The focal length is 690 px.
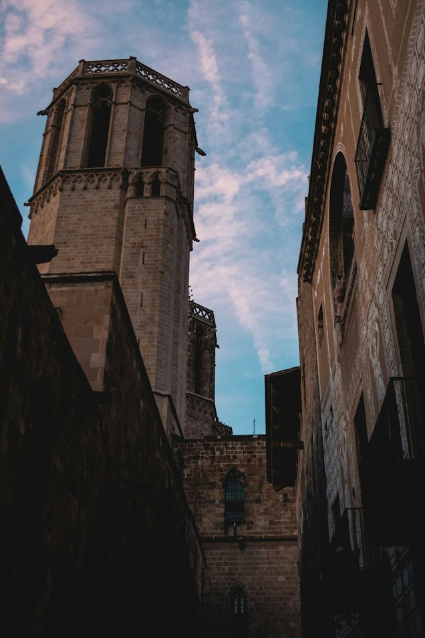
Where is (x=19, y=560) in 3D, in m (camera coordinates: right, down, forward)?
(-1.95, 2.42, 7.19)

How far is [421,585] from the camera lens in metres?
6.68

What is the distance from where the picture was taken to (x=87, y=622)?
927 centimetres

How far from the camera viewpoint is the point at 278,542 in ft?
92.1

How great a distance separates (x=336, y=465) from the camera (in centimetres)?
1286

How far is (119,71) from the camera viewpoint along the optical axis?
134 ft

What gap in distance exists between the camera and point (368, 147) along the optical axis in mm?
8583

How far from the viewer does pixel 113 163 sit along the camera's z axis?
36.9 metres

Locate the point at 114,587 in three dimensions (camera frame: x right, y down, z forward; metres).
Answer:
(-1.47, 4.00, 10.75)

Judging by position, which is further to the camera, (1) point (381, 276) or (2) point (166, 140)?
(2) point (166, 140)

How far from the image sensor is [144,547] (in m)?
13.3

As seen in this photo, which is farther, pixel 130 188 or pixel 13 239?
pixel 130 188

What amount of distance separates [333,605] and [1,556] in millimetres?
5505

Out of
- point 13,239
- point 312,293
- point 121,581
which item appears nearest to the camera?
point 13,239

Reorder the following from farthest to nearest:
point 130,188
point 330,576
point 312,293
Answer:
point 130,188
point 312,293
point 330,576

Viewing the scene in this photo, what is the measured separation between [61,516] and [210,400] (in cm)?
4119

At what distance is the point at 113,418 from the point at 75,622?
3.16m

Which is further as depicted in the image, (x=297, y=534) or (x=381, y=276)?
(x=297, y=534)

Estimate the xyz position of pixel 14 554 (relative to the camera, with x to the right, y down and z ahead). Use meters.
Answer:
(-1.97, 2.32, 7.07)

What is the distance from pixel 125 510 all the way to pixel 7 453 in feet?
16.2

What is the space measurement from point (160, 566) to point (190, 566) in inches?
245

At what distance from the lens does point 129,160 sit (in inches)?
1463

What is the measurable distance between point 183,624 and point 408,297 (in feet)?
47.5
